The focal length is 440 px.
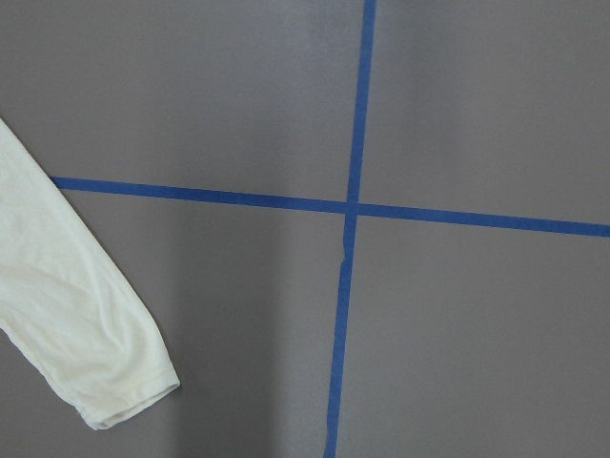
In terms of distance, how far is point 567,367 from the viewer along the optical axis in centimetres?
35.8

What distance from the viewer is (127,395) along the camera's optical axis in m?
0.367

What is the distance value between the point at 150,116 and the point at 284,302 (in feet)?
0.635

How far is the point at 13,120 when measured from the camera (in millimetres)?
378

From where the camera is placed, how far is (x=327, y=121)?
36.6cm

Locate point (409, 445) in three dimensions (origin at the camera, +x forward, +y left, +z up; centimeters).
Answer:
(36.2, -8.5, -17.9)

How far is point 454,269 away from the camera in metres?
0.361

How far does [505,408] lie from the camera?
35.9cm

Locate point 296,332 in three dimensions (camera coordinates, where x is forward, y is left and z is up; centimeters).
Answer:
(36.7, 0.8, -8.7)

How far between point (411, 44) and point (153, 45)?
216 mm

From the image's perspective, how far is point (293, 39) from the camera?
14.49 inches

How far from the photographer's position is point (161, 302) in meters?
0.372

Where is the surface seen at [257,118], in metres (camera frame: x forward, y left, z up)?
(0.369, 0.040, 0.091)

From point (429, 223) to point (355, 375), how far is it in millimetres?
139

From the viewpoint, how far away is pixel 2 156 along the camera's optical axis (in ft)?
1.235

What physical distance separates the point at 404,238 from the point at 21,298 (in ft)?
1.077

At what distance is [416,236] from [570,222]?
12.5 cm

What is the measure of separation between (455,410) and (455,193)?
0.178 metres
